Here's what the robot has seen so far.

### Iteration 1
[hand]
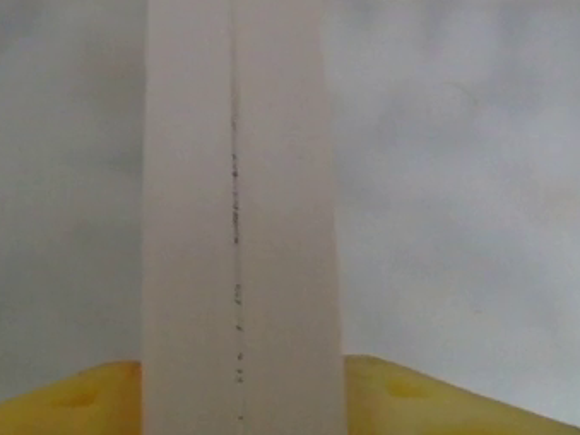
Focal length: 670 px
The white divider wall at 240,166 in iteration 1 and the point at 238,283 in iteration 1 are 0.013m apart.

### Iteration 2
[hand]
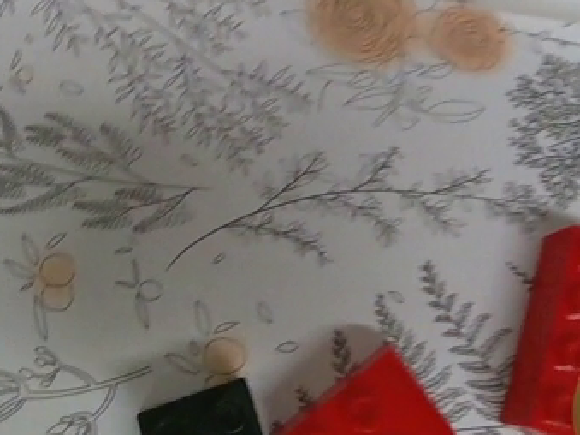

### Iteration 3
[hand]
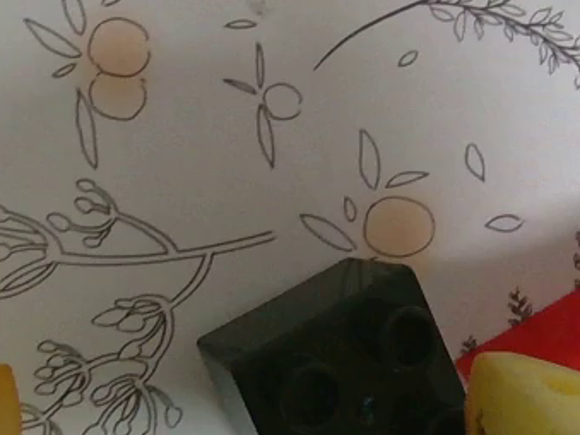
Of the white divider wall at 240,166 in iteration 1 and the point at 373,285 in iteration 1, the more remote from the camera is the point at 373,285 in iteration 1.
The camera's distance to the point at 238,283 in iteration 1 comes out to 0.074m.
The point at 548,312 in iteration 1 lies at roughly 0.160m from the camera.
